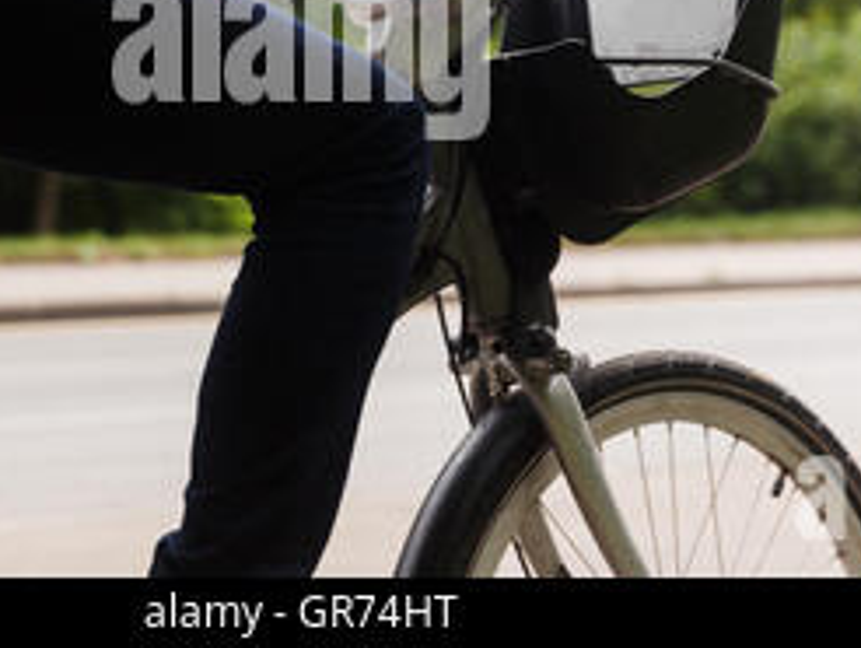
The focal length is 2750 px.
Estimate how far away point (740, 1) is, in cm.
288.7
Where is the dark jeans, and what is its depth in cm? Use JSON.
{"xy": [15, 92], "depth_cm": 255.2}
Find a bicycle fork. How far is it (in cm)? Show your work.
Pixel: (533, 373)
Edge pixels: (460, 183), (624, 576)
Size in the image = sqrt((624 - 460)^2 + (576 - 183)^2) = 426 px
True size ≈ 45.9 cm
Depth = focal length * true size / size in the image = 2750 * 45.9 / 426 = 296.3 cm
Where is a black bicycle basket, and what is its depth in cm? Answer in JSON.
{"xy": [642, 54], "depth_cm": 297.1}
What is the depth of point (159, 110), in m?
2.59
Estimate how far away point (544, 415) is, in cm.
293.0
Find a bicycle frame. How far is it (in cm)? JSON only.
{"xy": [439, 246], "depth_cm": 296.9}
